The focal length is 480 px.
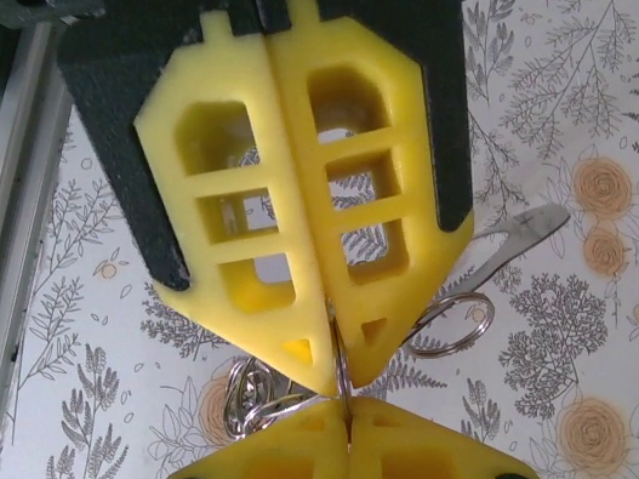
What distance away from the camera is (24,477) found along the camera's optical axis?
23.2cm

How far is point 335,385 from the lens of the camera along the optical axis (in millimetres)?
84

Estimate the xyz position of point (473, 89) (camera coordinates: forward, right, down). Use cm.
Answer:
(29.5, 9.7, -9.5)

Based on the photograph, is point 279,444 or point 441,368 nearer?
point 279,444

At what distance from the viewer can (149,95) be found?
0.207ft

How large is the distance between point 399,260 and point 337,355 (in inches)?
0.78

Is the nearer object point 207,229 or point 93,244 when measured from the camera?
point 207,229

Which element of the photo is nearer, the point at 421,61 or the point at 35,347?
the point at 421,61

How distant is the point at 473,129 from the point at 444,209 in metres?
0.238

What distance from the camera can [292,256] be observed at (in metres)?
0.073

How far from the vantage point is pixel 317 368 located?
81mm

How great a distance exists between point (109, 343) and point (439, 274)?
219 mm

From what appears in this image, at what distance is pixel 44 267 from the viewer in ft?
0.836

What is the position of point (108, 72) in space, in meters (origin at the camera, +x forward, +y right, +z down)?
(0.062, -0.027, -0.021)

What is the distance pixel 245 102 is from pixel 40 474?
248 mm

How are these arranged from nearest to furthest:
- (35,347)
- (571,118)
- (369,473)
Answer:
(369,473)
(35,347)
(571,118)

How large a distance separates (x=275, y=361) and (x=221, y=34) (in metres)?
0.051

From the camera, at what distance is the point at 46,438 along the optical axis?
0.776ft

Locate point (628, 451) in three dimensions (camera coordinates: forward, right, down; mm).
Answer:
(252, 172, 118)

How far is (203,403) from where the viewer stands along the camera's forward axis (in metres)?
0.244

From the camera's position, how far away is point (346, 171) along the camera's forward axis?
74 millimetres

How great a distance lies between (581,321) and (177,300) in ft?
0.860

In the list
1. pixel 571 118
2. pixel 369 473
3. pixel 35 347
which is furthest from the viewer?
pixel 571 118
